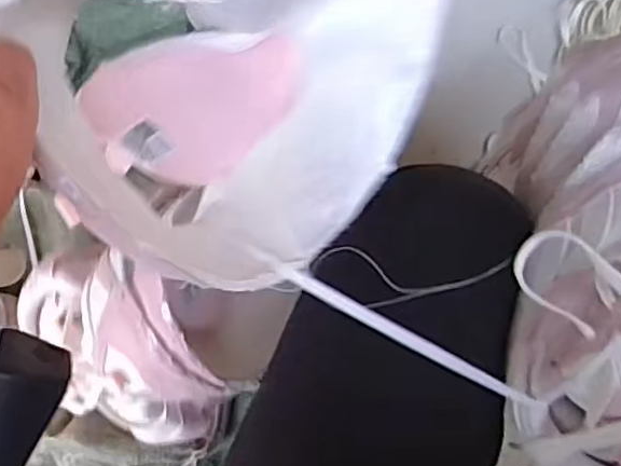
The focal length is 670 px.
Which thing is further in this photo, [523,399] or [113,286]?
[113,286]

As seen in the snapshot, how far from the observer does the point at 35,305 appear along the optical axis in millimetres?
528

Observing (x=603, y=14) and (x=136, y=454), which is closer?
(x=136, y=454)

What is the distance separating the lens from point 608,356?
31.2cm

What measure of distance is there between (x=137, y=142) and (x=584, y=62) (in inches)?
10.59

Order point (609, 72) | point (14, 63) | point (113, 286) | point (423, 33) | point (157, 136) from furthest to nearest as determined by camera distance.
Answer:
1. point (113, 286)
2. point (609, 72)
3. point (157, 136)
4. point (423, 33)
5. point (14, 63)

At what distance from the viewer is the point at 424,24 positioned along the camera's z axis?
280 mm

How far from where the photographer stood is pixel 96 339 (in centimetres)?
44.3

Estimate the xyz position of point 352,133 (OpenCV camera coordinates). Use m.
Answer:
(0.018, -0.045, 0.304)

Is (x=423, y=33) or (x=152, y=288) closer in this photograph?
(x=423, y=33)

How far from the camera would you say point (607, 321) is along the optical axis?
30.8cm

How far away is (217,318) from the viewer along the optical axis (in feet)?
1.72

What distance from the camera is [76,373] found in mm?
540

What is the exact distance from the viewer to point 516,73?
0.78 meters

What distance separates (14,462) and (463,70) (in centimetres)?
66.8

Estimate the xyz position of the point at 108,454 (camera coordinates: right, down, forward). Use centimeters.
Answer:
(-21.6, 23.6, 69.5)

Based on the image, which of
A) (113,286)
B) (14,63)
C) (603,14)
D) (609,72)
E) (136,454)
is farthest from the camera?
(603,14)

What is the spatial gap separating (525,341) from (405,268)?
0.09m

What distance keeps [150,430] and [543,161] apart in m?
0.41

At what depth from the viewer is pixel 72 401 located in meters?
0.56

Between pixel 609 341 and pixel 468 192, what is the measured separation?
4.49 inches

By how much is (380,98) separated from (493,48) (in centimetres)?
54.0

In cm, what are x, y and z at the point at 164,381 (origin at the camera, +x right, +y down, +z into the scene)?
(-10.1, 10.2, 45.1)
